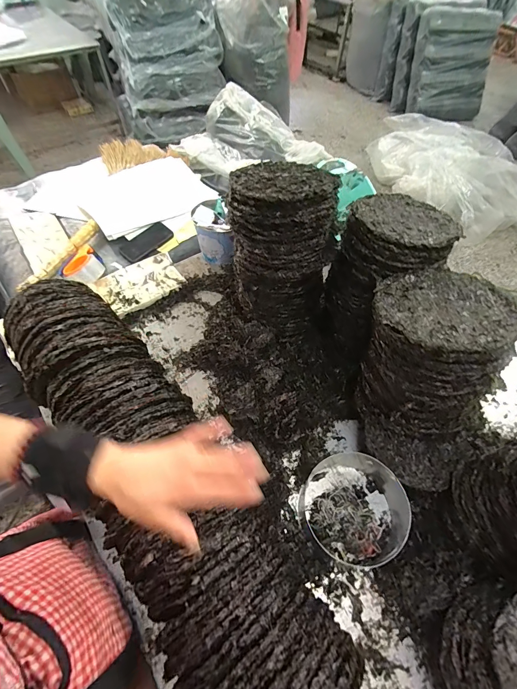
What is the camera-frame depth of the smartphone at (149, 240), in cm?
101.7
